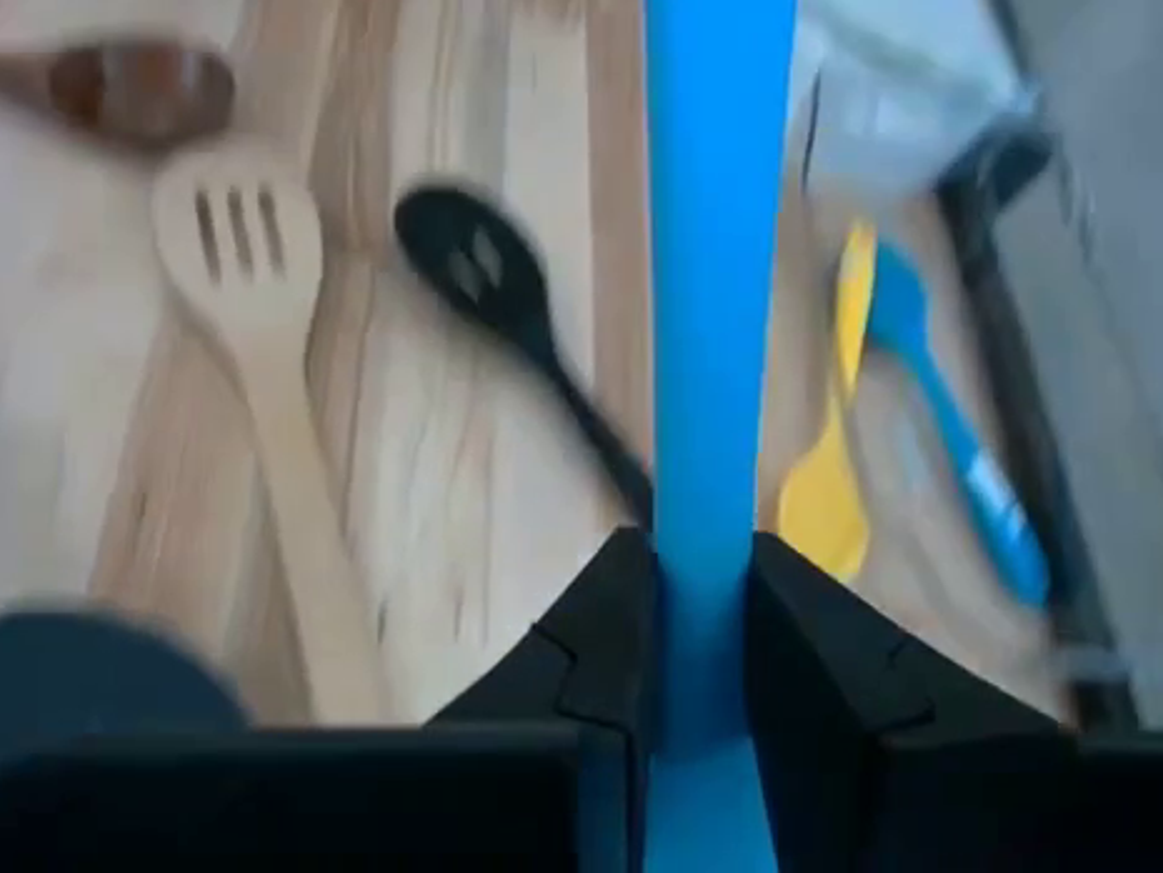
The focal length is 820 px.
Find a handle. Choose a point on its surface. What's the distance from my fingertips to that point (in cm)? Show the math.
Where the fingertips would meet: at (697, 564), depth ~ 10.9 cm
Handle: at (1004, 526), depth ~ 38.5 cm
Ahead = object depth - fingertip depth = 38.5 - 10.9 = 27.6 cm
Right of the fingertips ~ 17.3 cm
Down from the fingertips ~ 3.0 cm
Total distance = sqrt(ahead**2 + right**2 + down**2) = sqrt(27.6**2 + 17.3**2 + 3.0**2) = 32.7 cm
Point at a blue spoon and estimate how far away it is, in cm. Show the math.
Position in the image: (899, 313)
Opposite edges: (875, 265), (1029, 605)
Size in pixels = sqrt((1029 - 875)**2 + (605 - 265)**2) = 373 px
Actual size ~ 18.4 cm
Distance = focal length * actual size / size in pixels = 820 * 18.4 / 373 = 40.5 cm
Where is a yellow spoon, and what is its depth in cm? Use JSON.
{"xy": [821, 496], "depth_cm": 35.5}
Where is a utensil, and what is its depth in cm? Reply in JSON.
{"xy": [231, 201], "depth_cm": 33.7}
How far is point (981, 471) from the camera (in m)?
0.395
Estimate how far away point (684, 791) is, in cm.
9.8
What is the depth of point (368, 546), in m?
0.300
